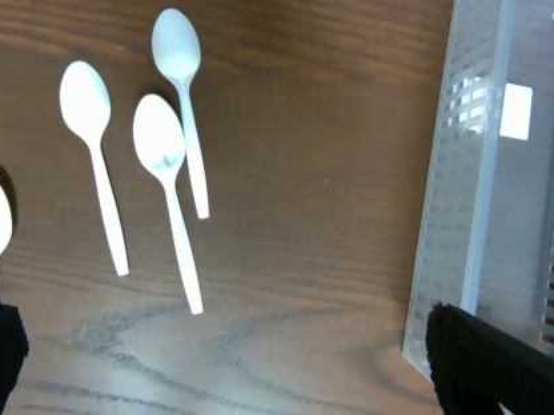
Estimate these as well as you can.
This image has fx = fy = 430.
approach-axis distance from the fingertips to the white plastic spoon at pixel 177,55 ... 27.3 centimetres
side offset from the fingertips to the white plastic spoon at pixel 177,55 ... left: 3.3 centimetres
